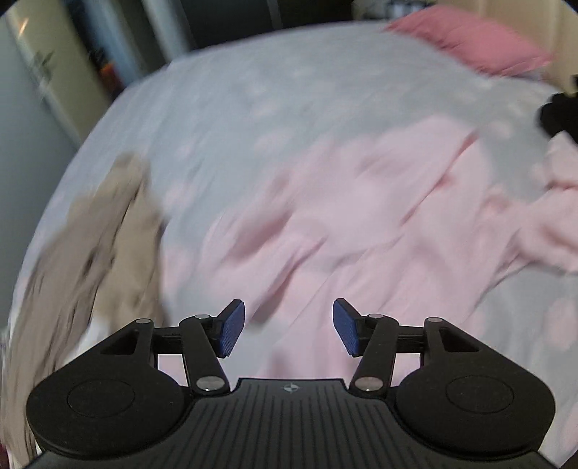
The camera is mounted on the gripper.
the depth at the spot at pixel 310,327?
27.1 cm.
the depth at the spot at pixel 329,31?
99.3 cm.
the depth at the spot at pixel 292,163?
42.0 cm.
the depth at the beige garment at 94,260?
28.7 cm.
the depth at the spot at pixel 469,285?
25.9 cm.
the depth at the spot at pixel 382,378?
6.2 cm.
